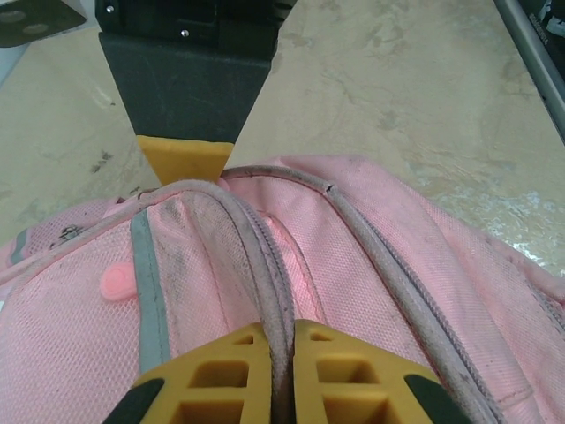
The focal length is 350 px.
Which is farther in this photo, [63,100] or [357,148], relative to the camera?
[63,100]

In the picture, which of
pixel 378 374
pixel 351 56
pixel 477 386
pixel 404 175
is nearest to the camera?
pixel 378 374

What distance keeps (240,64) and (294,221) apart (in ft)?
0.201

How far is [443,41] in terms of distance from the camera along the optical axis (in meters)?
0.344

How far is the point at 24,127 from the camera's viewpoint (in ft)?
1.556

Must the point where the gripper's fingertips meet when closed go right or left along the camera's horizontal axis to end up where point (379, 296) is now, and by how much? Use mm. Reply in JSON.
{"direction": "right", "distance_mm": 31}

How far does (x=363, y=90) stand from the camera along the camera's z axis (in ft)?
1.110

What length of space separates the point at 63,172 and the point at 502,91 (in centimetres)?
46.0

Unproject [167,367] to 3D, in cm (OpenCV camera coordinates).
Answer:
(-2.2, 3.1, 6.8)

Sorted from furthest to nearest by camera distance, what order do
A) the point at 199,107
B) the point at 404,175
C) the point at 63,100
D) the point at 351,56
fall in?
1. the point at 63,100
2. the point at 351,56
3. the point at 404,175
4. the point at 199,107

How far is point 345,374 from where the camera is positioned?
0.240ft

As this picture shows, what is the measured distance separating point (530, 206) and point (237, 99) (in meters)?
0.228

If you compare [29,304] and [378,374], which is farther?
[29,304]

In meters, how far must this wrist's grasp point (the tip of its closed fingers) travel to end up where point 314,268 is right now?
0.037

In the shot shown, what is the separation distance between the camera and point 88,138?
422mm

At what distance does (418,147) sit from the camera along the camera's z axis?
0.945 feet

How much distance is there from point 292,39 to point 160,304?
15.12 inches

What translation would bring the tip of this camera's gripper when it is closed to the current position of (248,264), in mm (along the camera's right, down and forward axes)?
(-11, -20, 4)

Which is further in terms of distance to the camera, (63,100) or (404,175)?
(63,100)

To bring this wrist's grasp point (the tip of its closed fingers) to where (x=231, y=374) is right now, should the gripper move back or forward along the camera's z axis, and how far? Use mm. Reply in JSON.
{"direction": "back", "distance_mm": 20}

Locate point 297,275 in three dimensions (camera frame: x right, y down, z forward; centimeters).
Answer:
(0.6, 2.2, 12.3)

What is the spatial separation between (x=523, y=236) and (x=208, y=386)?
9.53 inches

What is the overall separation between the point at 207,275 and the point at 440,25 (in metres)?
0.376

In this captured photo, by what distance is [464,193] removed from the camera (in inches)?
10.13

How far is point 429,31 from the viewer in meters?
0.357

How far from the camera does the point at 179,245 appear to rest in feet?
0.407

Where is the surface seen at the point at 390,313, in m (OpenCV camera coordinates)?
(0.035, 0.032, 0.109)
